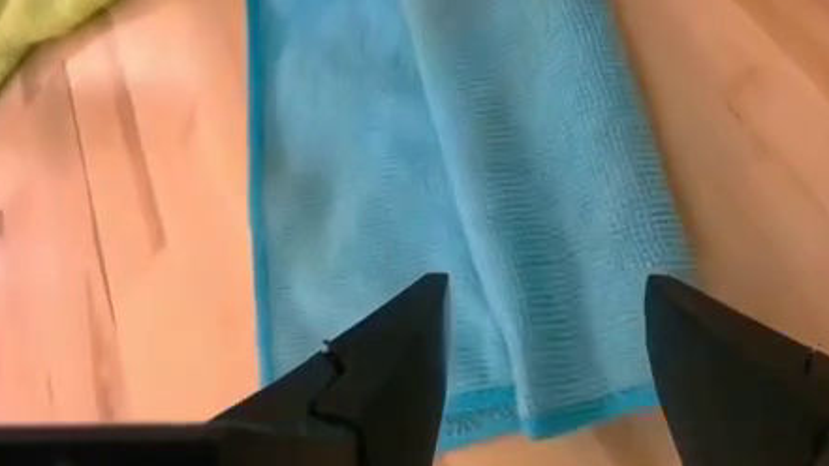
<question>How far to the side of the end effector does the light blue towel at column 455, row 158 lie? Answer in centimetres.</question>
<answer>Left: 2.1 cm</answer>
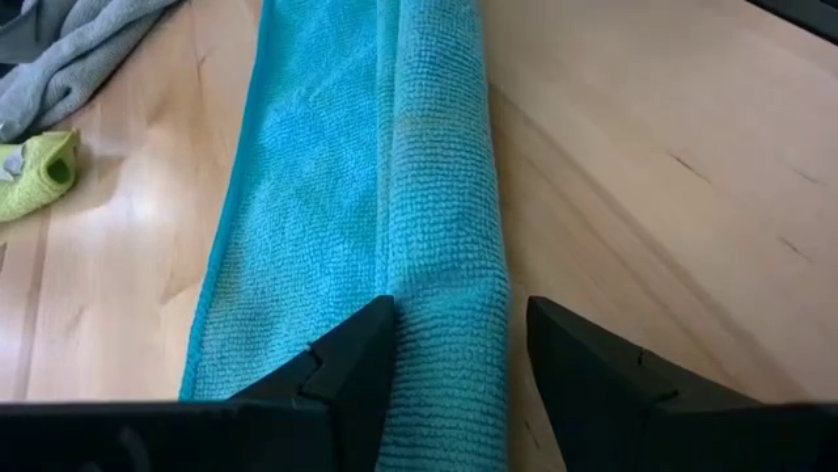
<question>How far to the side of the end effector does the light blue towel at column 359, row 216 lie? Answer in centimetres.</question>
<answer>Left: 3.1 cm</answer>
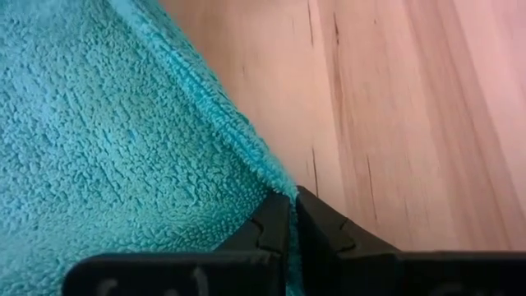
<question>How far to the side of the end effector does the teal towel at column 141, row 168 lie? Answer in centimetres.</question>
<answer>Left: 6.0 cm</answer>
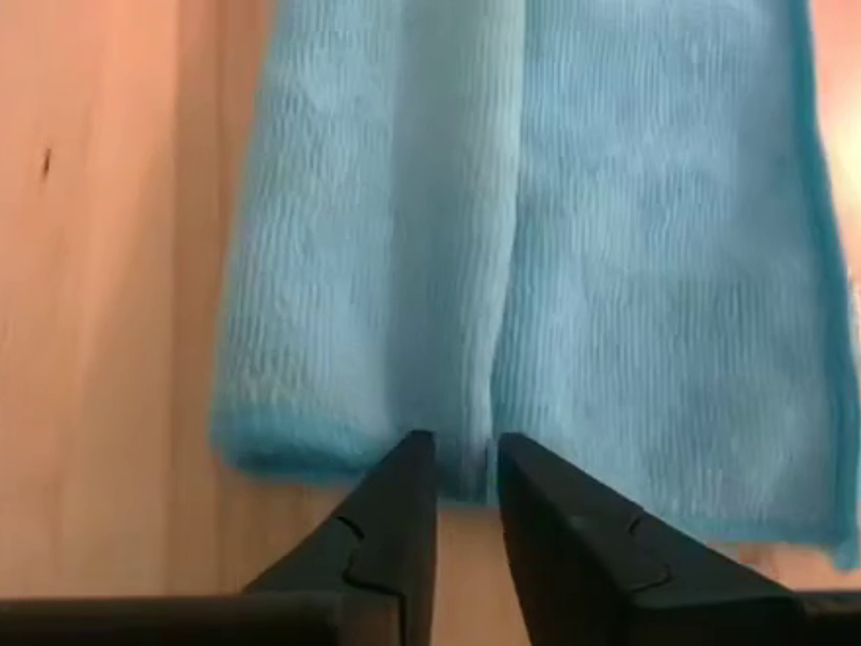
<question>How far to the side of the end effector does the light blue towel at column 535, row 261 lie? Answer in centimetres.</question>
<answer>Right: 1.3 cm</answer>
